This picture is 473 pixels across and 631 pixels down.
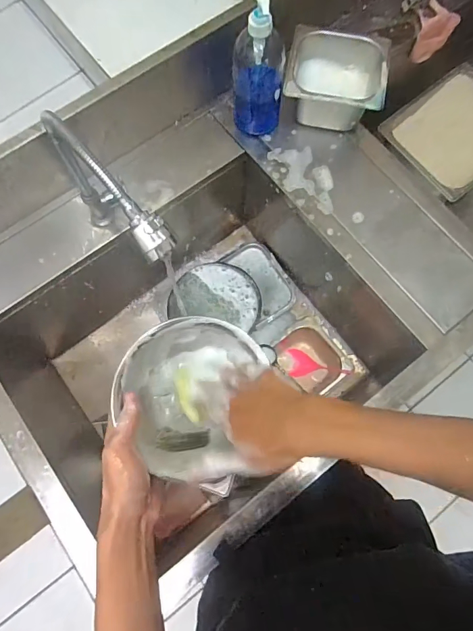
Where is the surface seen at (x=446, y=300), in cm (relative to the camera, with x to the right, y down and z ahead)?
(37.3, -2.6, 70.8)

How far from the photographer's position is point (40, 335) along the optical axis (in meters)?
0.988

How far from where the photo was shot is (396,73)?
0.979m

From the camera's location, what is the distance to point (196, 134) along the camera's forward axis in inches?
32.22

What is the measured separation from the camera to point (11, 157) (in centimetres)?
64.3

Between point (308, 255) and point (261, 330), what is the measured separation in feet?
0.751

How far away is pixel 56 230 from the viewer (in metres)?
0.978

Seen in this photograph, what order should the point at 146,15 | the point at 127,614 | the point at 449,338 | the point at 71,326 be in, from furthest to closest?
the point at 71,326, the point at 146,15, the point at 449,338, the point at 127,614

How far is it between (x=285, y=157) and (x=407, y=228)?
277mm

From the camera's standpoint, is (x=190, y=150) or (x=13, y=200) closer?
(x=13, y=200)

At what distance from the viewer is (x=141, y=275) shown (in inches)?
40.19

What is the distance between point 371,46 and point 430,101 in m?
0.399

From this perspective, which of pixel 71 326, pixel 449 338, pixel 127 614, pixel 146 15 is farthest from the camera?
pixel 71 326

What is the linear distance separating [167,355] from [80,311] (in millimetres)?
565

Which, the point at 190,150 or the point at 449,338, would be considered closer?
the point at 449,338

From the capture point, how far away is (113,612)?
0.353m

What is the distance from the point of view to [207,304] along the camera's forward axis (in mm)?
972

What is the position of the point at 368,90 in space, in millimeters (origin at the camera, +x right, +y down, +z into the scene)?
(268, -455, 809)

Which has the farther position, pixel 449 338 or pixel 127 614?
pixel 449 338

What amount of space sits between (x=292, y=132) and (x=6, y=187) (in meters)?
0.551

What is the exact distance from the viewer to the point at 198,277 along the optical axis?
0.993 metres

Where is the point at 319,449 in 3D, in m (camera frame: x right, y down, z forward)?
(0.076, 0.123, 0.367)

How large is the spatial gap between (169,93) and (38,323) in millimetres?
607
